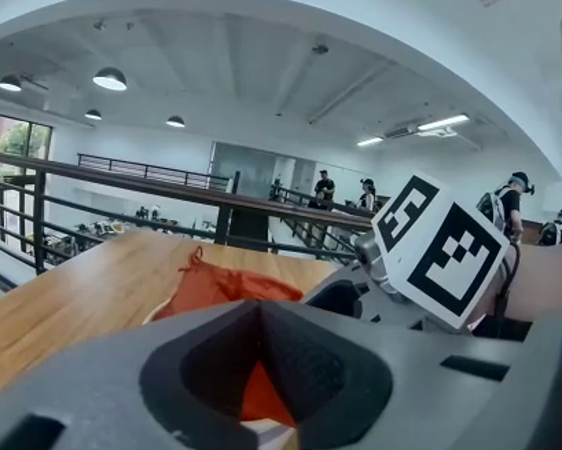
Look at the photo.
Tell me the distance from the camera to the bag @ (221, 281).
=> around 0.8 feet
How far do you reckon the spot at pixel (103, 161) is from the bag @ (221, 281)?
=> around 27.8 feet
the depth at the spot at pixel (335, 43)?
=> around 8.8 feet
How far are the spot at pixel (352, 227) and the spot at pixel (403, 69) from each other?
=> around 11.7 feet
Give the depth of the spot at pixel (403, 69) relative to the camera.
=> around 9.2 feet
